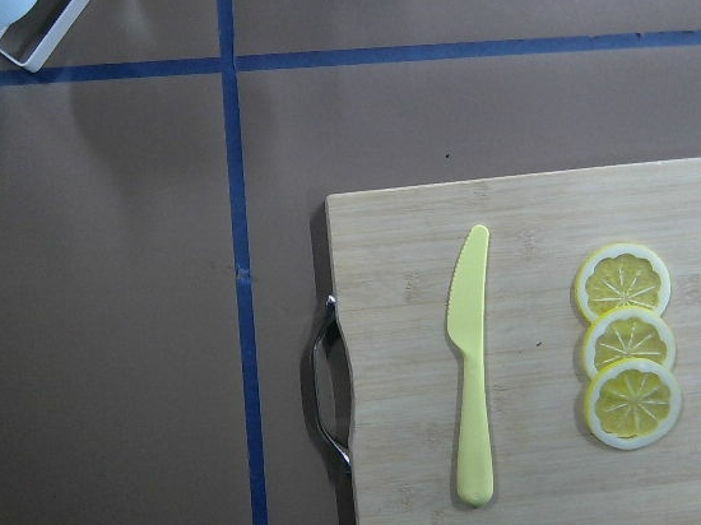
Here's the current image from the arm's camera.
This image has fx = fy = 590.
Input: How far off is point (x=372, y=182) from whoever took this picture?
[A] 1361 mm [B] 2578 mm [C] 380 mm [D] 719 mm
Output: C
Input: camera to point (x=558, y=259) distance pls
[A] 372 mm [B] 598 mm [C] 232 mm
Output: A
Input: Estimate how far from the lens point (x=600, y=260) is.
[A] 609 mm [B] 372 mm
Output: B
